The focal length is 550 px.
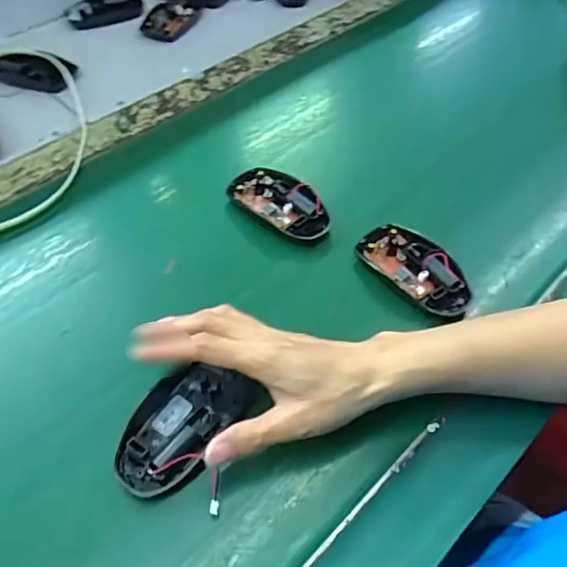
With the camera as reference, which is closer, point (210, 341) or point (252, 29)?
point (210, 341)

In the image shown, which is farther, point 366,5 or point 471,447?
point 366,5

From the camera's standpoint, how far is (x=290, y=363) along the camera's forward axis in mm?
346

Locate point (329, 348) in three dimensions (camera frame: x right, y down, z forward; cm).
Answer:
(3.0, 4.3, 36.3)

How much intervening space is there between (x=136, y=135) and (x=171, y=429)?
336mm

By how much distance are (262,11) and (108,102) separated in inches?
12.39

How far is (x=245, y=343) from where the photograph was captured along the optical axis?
0.353 metres

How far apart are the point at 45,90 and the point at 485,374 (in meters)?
0.560

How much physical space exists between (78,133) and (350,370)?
15.68 inches

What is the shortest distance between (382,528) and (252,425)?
10.5 cm

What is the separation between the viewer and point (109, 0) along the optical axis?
2.446ft

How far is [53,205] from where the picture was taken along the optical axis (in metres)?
0.505

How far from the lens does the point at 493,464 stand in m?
0.367

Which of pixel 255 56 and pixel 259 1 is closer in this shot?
pixel 255 56

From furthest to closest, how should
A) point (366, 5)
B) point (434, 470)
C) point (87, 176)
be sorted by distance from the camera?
point (366, 5) → point (87, 176) → point (434, 470)

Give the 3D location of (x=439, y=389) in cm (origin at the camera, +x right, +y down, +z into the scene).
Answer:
(10.5, 7.1, 37.1)

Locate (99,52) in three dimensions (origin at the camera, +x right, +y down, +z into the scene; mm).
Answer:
(-275, -343, 797)

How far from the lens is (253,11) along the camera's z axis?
76.3 centimetres

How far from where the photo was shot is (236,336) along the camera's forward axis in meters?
0.361

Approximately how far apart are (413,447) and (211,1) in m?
0.686

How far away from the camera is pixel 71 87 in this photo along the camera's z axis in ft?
1.981

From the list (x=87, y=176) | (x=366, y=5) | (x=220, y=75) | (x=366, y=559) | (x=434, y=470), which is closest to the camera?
(x=366, y=559)

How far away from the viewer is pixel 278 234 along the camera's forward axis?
1.616 ft
